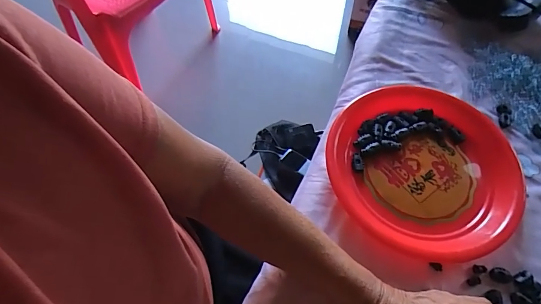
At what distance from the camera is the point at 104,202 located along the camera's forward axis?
23.7 cm

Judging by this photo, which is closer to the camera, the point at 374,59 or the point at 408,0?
the point at 374,59

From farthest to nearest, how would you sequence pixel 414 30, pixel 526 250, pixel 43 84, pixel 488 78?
pixel 414 30
pixel 488 78
pixel 526 250
pixel 43 84

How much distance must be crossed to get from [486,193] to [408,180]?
0.103m

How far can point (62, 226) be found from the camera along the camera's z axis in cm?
21.8

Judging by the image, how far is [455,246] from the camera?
16.36 inches

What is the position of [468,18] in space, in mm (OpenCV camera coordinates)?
(357, -240, 624)

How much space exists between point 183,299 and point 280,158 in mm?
588

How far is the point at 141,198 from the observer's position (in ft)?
0.850

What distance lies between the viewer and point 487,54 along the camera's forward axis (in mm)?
585

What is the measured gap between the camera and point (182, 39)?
151.6 centimetres

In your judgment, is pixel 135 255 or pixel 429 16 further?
pixel 429 16

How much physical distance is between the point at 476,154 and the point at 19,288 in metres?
0.528

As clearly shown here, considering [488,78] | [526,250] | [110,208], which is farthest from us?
[488,78]

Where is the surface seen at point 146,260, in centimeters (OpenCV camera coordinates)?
(-9.2, 8.1, 27.1)

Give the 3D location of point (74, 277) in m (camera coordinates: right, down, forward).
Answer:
(-0.119, 0.077, 0.225)

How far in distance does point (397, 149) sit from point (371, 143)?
0.126 feet

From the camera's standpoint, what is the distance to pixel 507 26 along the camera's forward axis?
606mm

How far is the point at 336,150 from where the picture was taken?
0.479 metres

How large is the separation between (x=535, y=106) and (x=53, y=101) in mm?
621

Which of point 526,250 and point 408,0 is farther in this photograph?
point 408,0

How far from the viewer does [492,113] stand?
53.0 cm

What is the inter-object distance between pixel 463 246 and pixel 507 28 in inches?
16.86
